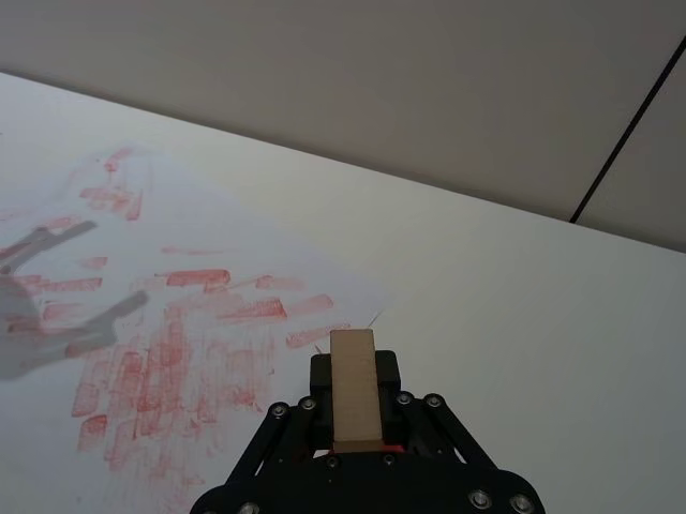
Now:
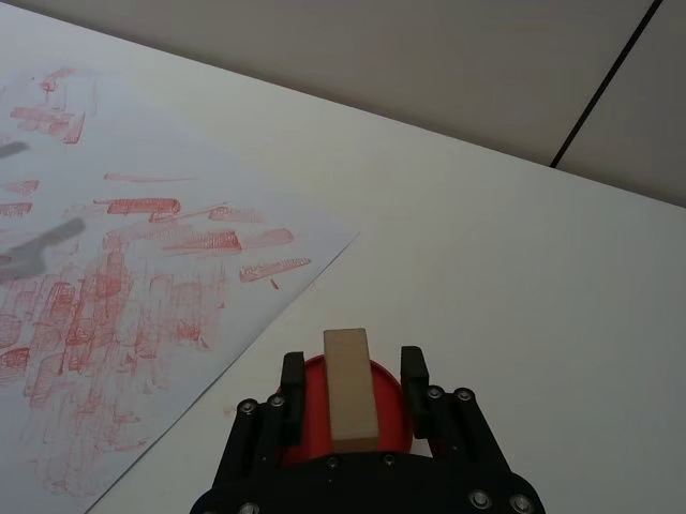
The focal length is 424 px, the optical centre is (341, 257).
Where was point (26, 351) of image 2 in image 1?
[104, 418]
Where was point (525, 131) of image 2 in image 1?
[545, 190]
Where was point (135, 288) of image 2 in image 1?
[195, 356]
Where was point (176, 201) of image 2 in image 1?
[226, 272]
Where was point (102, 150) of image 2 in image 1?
[159, 225]
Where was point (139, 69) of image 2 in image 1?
[188, 145]
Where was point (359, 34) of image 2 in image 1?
[386, 110]
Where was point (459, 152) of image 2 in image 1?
[483, 212]
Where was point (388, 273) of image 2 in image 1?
[422, 334]
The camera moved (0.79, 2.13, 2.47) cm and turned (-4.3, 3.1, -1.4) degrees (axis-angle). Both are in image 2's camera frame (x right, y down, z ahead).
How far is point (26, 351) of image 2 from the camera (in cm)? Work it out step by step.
Match in image 1: (104, 418)
Lens distortion: small
Corrected for the turn = (104, 418) rotated by (4.3, -3.1, 1.4) degrees = (76, 381)
Parallax in x = 76 - 26 = 50 px
Pixels from centre = 76 - 341 = -265 px
Depth = (focal length * move right - pixels from centre * move ahead) / parallax = (424 * 0.79 - (-265) * 2.47) / 50 = (334.96 - (-654.55)) / 50 = 989.51 / 50 = 19.8 cm
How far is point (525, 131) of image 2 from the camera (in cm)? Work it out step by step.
Match in image 1: (545, 190)
Lens distortion: small
Corrected for the turn = (545, 190) rotated by (4.3, -3.1, 1.4) degrees = (522, 164)
Parallax in y = 164 - 131 = 33 px
Pixels from centre = 164 - 257 = -93 px
Depth = (focal length * move down - pixels from centre * move ahead) / parallax = (424 * 2.13 - (-93) * 2.47) / 33 = (903.12 - (-229.71)) / 33 = 1132.83 / 33 = 34.3 cm
